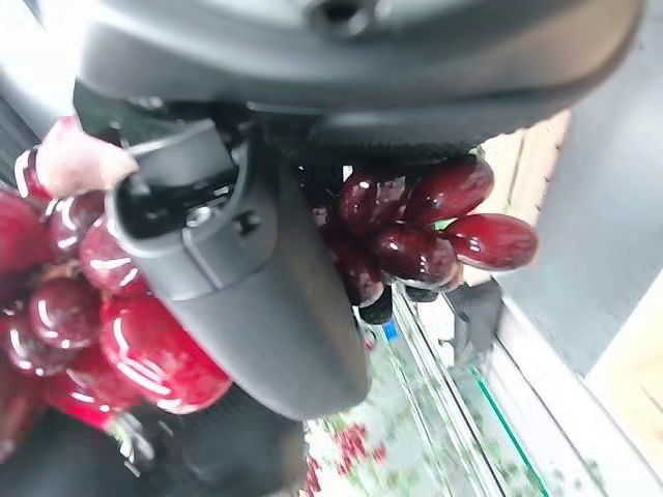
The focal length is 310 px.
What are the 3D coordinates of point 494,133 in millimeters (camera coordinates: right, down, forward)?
(33, -25, 62)

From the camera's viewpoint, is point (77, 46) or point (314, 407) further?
point (314, 407)

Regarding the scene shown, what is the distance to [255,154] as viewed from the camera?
0.178 ft

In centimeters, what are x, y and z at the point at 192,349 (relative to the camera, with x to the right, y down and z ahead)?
(-4.1, 2.7, 9.1)

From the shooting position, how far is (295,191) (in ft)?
0.21

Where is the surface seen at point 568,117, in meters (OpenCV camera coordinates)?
(0.381, -0.223, 0.496)

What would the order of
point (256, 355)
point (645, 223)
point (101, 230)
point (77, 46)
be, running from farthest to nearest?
point (645, 223), point (101, 230), point (256, 355), point (77, 46)

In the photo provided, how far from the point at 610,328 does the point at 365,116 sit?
2.386 ft

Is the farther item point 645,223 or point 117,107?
point 645,223

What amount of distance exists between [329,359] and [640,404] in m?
0.61

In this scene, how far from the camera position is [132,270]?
86mm

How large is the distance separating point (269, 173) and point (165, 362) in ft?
0.22

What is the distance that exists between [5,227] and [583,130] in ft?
2.13

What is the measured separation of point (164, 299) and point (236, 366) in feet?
0.06

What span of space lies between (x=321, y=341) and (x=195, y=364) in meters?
0.05

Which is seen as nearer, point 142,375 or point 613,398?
point 142,375

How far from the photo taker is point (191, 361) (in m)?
0.09

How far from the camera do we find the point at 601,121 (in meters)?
0.45

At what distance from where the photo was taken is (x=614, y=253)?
0.50 m

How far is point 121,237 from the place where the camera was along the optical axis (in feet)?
0.16

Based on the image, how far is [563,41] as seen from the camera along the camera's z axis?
43mm

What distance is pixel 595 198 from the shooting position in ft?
1.64

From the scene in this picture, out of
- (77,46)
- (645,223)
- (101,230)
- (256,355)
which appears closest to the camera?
(77,46)
